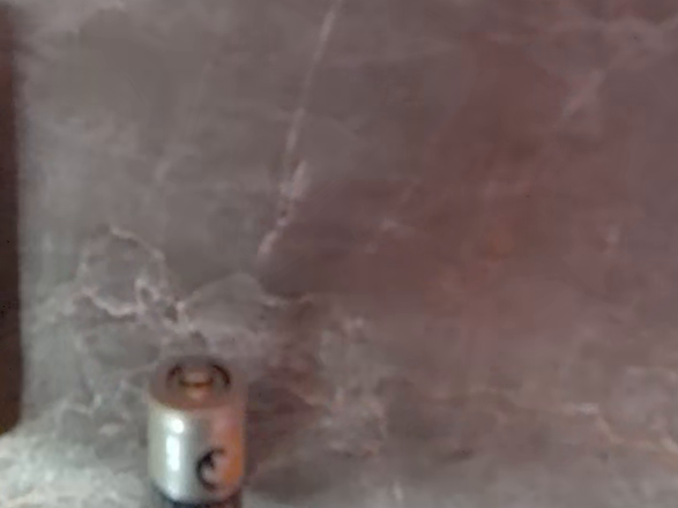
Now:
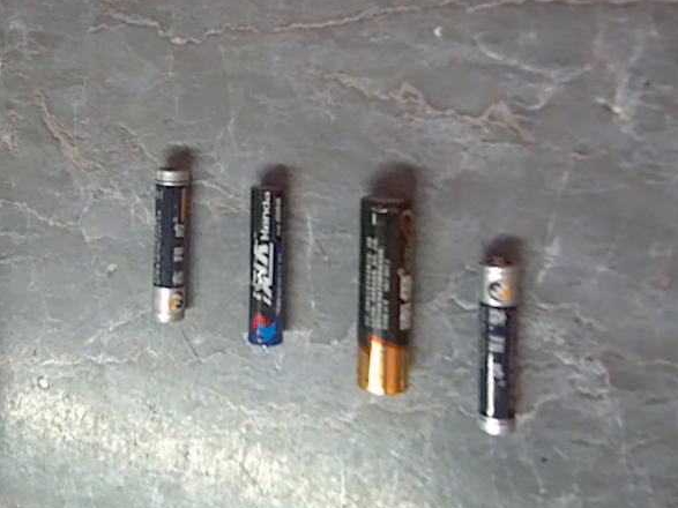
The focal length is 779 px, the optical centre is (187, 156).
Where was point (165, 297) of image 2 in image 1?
out of view
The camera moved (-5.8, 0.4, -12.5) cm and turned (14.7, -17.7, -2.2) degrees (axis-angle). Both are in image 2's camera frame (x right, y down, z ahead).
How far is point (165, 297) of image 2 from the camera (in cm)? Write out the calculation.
Same point in image 1: out of view, so can't triangulate
Depth ≈ 23.0 cm
